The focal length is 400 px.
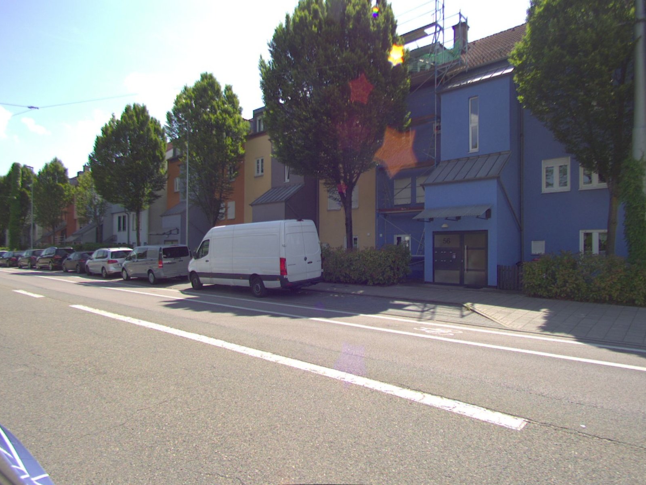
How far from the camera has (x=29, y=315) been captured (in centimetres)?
922

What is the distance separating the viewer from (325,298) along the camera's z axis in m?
13.9

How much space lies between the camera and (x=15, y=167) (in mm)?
49744

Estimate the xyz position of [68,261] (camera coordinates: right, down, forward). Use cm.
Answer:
(-1791, 128, 2859)

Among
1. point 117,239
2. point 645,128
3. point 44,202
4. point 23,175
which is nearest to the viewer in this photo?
point 645,128

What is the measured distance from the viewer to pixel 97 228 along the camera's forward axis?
37704 mm

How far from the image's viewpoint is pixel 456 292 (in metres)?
14.0

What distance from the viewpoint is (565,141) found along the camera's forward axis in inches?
595

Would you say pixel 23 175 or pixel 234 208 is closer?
pixel 234 208

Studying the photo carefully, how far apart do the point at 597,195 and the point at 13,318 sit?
17.8 metres

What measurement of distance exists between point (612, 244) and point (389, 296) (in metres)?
8.21

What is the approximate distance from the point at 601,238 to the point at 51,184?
49.1m

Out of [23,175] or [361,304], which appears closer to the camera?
[361,304]

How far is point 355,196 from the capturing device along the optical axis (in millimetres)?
21777

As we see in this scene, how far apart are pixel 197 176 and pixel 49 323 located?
18.9 metres

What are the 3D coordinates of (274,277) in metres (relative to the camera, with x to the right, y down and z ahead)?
(-1.62, 1.15, 13.54)

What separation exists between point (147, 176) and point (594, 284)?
29713mm

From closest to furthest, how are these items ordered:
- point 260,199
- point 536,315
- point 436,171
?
point 536,315, point 436,171, point 260,199

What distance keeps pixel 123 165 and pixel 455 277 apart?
26.3 metres

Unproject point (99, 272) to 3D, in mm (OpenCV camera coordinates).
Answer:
(-13312, 1721, 24156)

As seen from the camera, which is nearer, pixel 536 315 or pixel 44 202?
pixel 536 315

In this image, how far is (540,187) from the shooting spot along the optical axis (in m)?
15.6

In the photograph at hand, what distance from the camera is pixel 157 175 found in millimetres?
31834
